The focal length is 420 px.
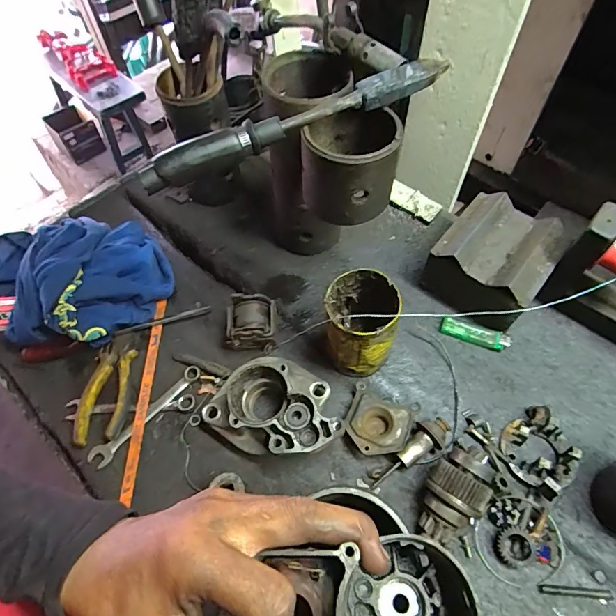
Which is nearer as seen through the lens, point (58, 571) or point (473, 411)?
point (58, 571)

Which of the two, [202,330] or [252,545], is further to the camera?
[202,330]

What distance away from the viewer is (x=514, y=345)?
504mm

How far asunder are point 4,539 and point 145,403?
26.6 cm

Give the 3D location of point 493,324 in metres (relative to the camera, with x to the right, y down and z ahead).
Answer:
(0.222, 0.020, 0.503)

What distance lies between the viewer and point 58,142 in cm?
241.6

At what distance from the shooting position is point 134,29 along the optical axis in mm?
2222

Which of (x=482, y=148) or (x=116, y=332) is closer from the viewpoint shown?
(x=116, y=332)

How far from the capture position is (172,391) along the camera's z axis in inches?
19.51

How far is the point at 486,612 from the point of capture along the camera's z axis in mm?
374

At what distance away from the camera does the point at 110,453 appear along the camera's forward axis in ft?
1.49

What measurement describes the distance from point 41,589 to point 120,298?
34.6 centimetres

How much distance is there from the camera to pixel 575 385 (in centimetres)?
47.9

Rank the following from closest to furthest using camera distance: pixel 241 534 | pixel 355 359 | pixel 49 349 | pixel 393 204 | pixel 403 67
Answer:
pixel 241 534, pixel 403 67, pixel 355 359, pixel 49 349, pixel 393 204

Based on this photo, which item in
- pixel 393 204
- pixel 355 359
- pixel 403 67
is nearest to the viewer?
pixel 403 67

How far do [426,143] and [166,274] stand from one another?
489mm

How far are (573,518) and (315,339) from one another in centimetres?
31.8

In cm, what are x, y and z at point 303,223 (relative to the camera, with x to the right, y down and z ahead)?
(-0.6, -10.6, 52.4)

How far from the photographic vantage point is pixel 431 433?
0.43 meters

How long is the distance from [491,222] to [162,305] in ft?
1.40

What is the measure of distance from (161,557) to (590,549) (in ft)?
1.33

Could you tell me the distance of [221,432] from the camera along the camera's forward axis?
449mm

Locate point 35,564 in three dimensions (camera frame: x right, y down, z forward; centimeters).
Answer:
(-14.3, 13.5, 22.0)
